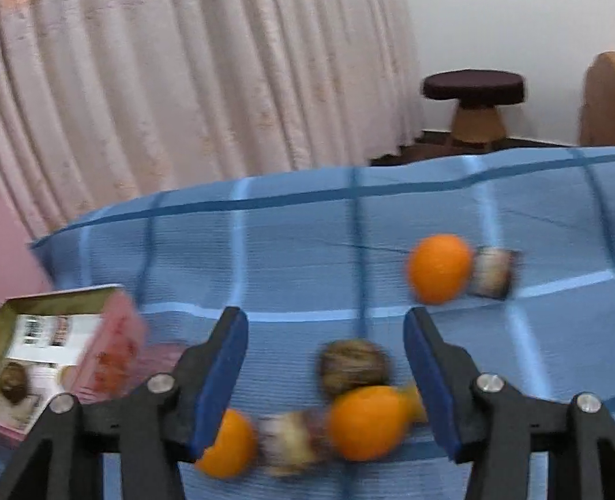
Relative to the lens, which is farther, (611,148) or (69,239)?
(69,239)

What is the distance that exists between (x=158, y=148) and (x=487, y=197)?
1105mm

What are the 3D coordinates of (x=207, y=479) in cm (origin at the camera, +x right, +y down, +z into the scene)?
(-5.7, 12.9, 16.2)

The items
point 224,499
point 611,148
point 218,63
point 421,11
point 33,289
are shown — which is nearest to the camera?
point 224,499

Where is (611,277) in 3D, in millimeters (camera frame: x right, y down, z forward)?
(232, 26, 197)

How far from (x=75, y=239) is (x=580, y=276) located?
20.31 inches

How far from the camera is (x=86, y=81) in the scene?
0.80 metres

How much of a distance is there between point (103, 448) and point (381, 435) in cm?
12.1

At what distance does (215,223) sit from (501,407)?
0.29 meters

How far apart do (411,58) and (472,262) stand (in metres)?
2.38

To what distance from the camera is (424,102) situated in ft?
7.53

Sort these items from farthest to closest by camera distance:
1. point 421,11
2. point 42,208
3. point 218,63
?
point 421,11
point 218,63
point 42,208

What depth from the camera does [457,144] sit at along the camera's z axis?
1864 mm

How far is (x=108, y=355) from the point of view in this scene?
222 mm

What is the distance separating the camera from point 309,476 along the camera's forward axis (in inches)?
6.20

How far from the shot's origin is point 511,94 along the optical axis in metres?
1.52

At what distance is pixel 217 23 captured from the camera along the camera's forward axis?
110.1 cm

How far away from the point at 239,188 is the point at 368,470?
26.1 cm

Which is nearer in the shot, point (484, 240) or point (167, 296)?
point (484, 240)

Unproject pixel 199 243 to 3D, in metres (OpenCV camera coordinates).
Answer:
(-0.101, -0.005, 0.321)

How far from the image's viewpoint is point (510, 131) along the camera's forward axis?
81.96 inches

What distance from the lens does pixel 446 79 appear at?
5.716ft
